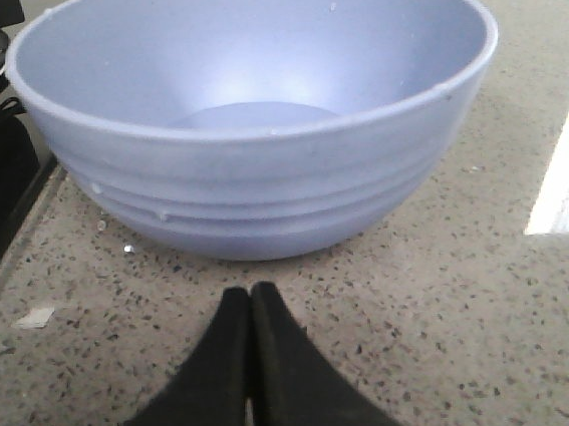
Q1. How far ahead of your fingertips is the bowl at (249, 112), counting only the way the gripper faces? I need it in centimeters.
A1. 13.6

Q2. Vertically, in the tool's frame, how far is it from the tool tip's line to the bowl? I need it in centimeters.
A2. up: 2.2

